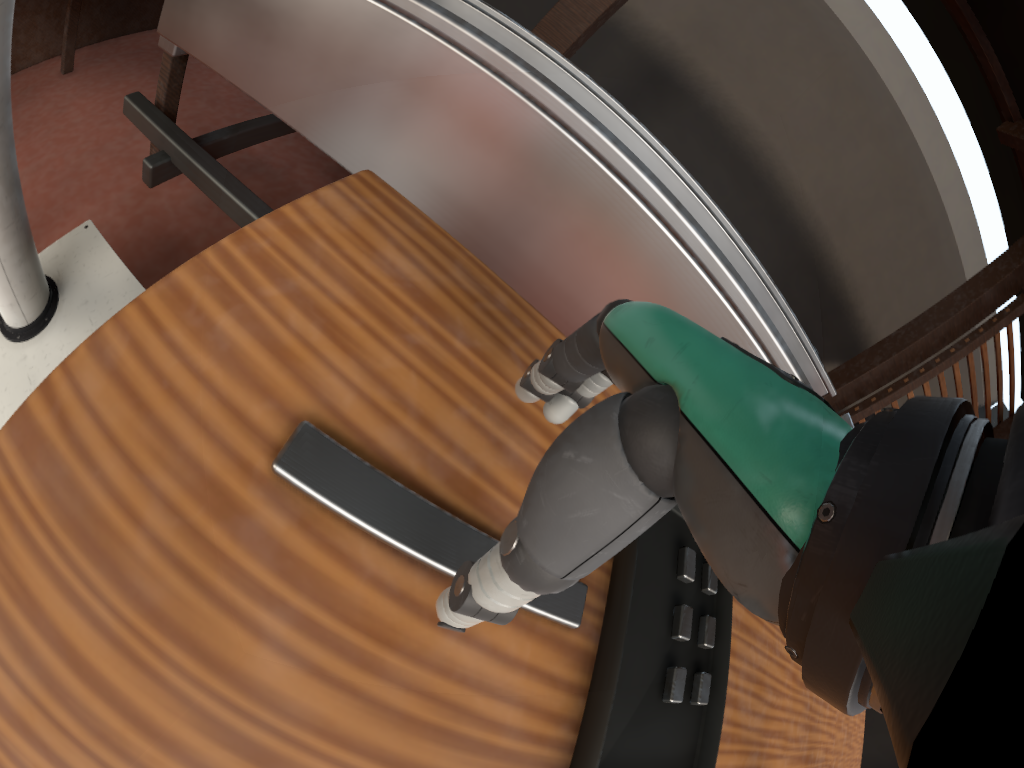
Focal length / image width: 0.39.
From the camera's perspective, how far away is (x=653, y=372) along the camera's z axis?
10.4 cm

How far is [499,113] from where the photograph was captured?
0.493 metres

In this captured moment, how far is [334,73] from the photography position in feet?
1.619

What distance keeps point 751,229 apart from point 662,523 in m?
4.127

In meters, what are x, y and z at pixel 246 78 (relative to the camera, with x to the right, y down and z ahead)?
(-0.551, -0.634, 0.516)

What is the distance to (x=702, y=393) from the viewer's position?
8.4 centimetres

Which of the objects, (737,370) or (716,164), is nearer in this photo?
(737,370)

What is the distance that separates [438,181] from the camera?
1.952 ft

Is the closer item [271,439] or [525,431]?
[271,439]

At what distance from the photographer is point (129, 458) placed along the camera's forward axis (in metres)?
0.128

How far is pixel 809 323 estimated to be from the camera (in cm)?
366.8

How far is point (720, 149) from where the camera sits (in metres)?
2.944

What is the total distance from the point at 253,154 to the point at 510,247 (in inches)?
54.26

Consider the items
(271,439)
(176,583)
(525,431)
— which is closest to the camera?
(176,583)

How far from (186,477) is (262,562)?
5.7cm

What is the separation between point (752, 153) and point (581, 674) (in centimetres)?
419.0

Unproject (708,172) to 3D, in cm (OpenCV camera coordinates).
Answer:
(190.0, -204.5, 313.7)

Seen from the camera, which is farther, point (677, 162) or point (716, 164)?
point (716, 164)

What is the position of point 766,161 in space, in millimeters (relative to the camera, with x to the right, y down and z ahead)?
(2432, -2126, 2829)

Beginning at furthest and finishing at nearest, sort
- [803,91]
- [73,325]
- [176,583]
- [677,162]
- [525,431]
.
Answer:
1. [803,91]
2. [677,162]
3. [73,325]
4. [525,431]
5. [176,583]

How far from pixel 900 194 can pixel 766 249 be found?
1.787 metres

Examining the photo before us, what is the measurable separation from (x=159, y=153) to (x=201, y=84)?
1.182 meters

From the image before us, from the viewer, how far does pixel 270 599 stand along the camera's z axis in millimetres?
146
